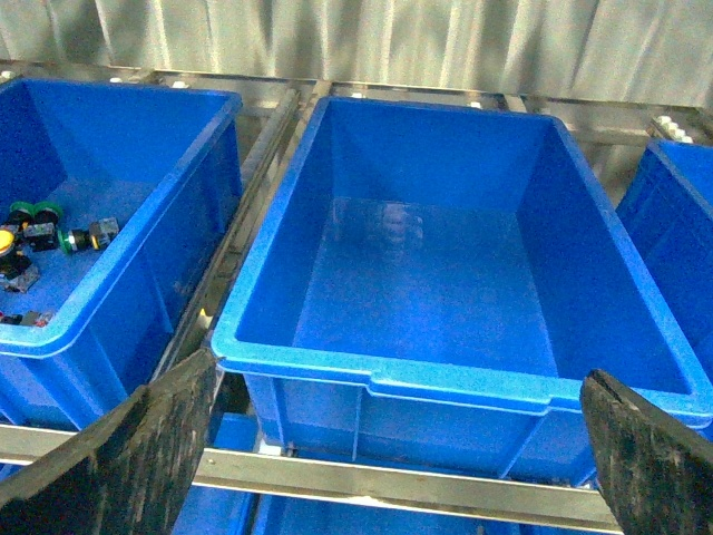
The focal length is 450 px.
**Question:** Estimate the distance between the camera and point [416, 468]. Answer in m.
**Answer:** 0.428 m

**Question:** Quick one: point [394, 375] nearer the lens than point [285, 416]? (yes/no)
**Answer:** Yes

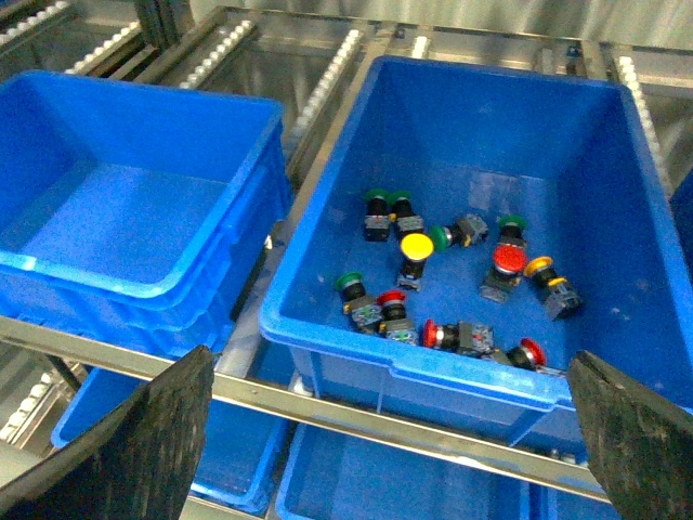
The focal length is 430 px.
**Question:** Estimate the distance between the camera and point [409, 193]. Answer in m.
**Answer:** 0.694 m

**Question:** Quick one: point [335, 316] nearer the lens than point [290, 252]? (yes/no)
**Answer:** No

